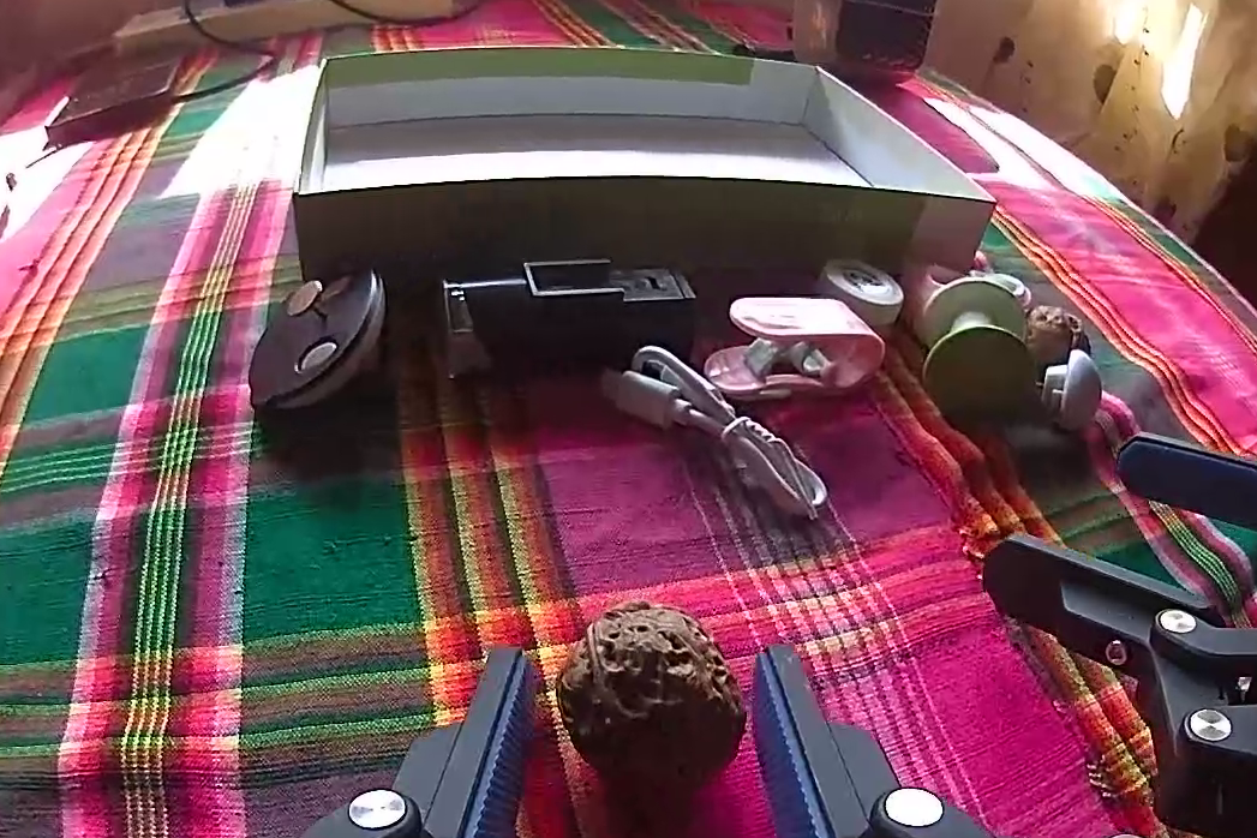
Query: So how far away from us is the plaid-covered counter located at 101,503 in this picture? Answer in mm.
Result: Roughly 141 millimetres.
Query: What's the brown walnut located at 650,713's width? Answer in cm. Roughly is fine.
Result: About 3 centimetres across.
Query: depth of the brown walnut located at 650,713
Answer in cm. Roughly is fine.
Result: 11 centimetres, roughly.
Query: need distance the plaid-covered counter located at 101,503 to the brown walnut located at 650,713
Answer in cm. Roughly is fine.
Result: Roughly 14 centimetres.
